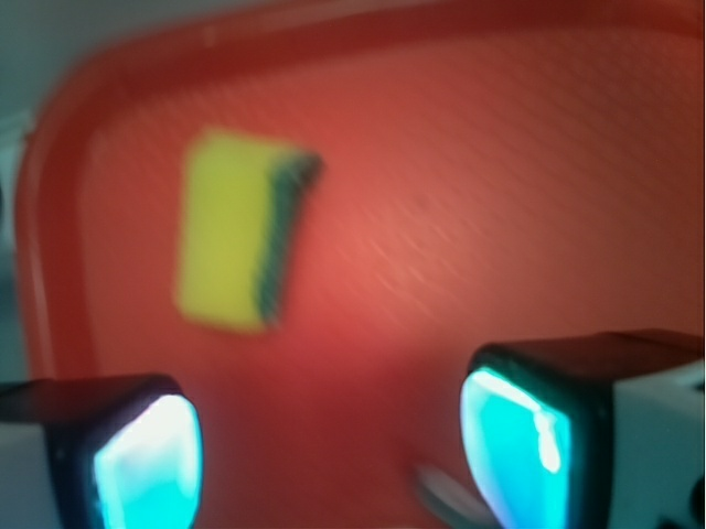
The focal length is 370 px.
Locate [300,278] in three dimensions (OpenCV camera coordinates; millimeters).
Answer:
(-13, 3, 139)

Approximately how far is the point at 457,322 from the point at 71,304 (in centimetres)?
15.1

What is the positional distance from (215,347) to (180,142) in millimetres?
85

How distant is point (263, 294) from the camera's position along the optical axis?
0.135m

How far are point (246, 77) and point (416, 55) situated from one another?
69mm

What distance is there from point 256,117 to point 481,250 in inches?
4.04

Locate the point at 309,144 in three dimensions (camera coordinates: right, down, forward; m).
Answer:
(-0.010, -0.049, 0.143)

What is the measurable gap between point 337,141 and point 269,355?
87mm

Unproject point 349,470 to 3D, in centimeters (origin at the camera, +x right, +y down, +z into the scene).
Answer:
(0.5, 7.5, 13.3)

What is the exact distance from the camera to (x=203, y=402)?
0.138 metres

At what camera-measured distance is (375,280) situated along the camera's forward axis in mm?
137

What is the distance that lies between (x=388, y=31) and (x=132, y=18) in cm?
11.7

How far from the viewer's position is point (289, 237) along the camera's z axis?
0.139m

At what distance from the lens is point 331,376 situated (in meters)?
0.136

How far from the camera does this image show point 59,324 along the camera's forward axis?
13.6cm

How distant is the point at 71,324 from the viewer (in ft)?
0.455

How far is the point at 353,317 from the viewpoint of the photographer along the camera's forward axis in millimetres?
137

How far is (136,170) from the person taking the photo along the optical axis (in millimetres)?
147
